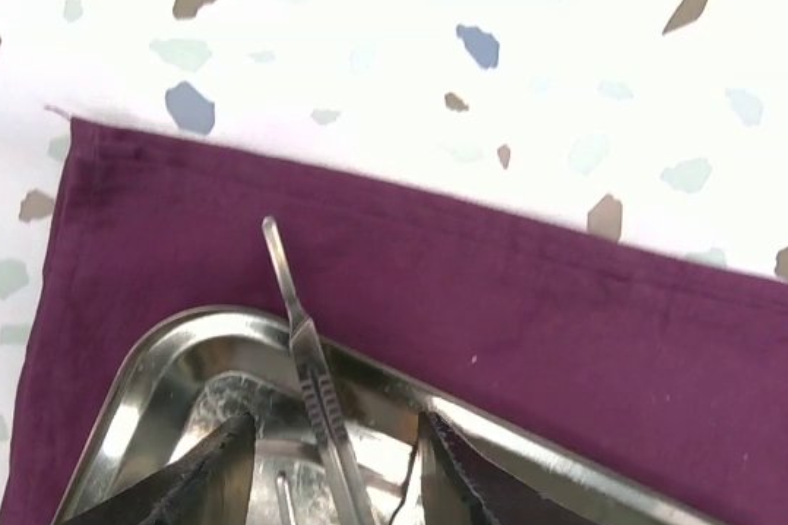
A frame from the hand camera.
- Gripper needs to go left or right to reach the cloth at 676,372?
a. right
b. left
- a
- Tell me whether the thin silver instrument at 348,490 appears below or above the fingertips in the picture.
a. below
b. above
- a
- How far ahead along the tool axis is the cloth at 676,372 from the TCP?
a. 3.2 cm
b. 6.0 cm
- a
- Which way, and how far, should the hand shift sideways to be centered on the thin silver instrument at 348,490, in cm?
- Right 0.2 cm.
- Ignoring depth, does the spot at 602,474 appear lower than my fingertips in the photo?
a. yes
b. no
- a
